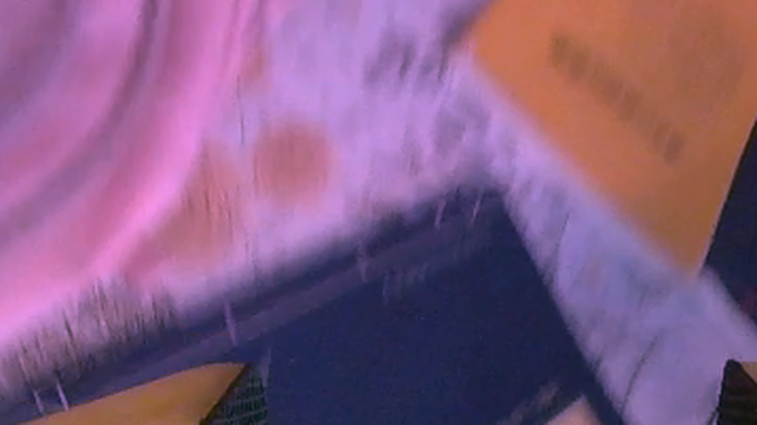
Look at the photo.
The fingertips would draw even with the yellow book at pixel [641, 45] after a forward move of twenty-eight centimetres.
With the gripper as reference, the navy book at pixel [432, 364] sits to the left.
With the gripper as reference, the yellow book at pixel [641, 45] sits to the right.
